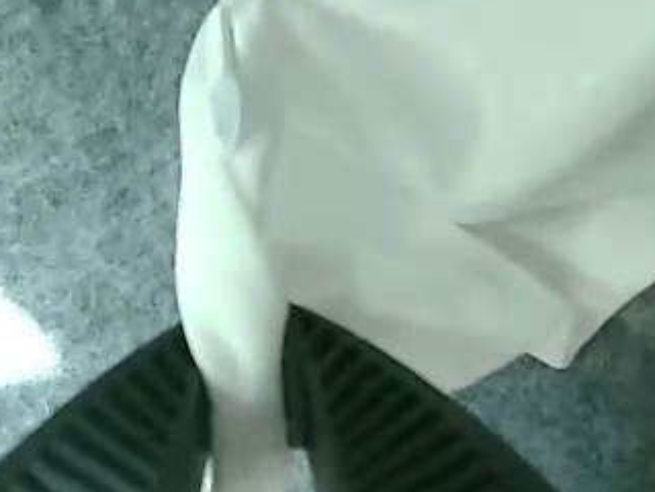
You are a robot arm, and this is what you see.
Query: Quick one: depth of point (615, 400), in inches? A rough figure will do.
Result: 7 in
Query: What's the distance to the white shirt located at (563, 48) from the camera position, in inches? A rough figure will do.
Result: 5 in
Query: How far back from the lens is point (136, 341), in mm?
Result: 194 mm
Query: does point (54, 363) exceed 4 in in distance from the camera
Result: yep
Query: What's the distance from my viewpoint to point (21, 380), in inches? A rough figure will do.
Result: 8 in
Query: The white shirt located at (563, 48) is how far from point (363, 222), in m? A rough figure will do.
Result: 0.04 m
